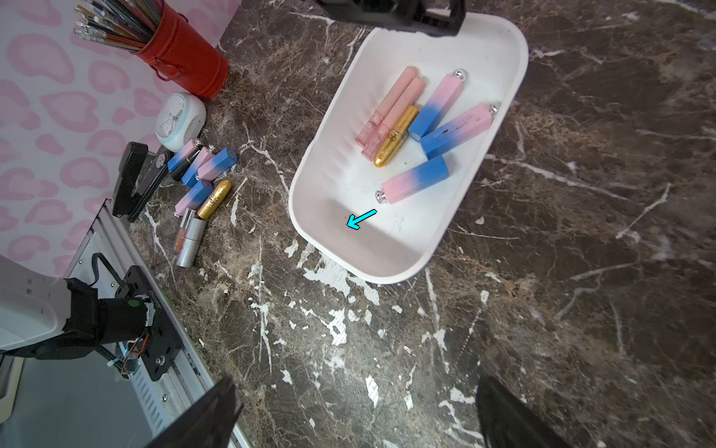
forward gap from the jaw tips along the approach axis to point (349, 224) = 21.3 centimeters
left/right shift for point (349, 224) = left by 0.9 centimeters
